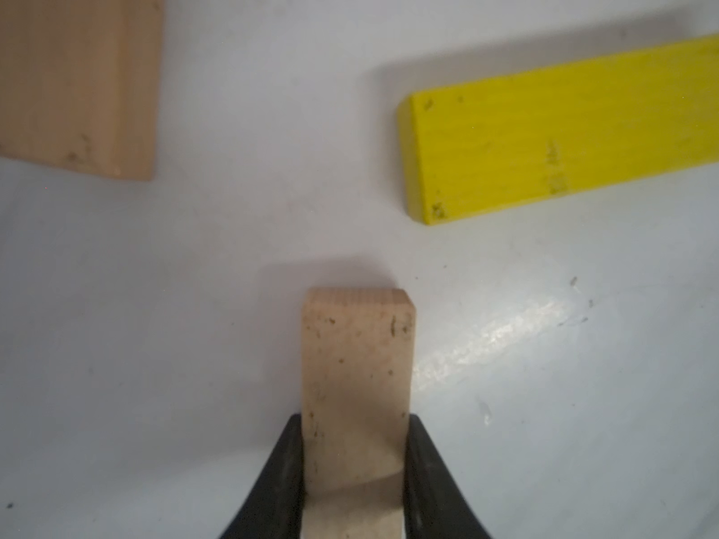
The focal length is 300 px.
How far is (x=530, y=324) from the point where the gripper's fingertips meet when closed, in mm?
64

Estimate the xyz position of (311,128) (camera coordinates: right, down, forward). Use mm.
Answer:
(-12, -33, 75)

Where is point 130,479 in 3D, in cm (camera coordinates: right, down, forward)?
(-7.1, 6.1, 9.4)

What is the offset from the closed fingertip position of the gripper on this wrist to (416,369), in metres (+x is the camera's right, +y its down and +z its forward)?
(0.020, -0.019, 0.001)

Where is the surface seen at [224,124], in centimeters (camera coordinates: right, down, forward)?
(-3.4, -3.3, 7.3)

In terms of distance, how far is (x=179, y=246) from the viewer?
7.9 cm

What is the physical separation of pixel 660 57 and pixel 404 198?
0.068m

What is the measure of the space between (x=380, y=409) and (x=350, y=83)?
0.253ft

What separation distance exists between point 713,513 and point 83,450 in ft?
0.765

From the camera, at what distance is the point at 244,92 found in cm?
7.2

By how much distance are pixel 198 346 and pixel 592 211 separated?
12.1 centimetres

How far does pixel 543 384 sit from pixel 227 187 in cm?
11.4

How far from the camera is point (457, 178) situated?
71 mm

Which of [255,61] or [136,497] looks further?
[136,497]

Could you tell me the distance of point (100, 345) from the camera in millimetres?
83

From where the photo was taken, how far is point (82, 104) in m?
0.059

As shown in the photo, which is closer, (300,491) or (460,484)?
(300,491)

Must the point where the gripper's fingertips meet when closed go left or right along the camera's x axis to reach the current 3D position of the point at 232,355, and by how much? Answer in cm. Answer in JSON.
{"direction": "left", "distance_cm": 3.6}

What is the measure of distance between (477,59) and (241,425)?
11.8 cm

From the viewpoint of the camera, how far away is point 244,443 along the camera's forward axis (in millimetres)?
96

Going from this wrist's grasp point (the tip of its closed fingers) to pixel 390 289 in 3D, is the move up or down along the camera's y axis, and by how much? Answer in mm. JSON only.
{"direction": "up", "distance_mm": 43}

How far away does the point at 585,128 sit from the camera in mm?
72

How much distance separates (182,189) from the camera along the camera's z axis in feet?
0.249

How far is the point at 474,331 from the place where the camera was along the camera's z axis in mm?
96
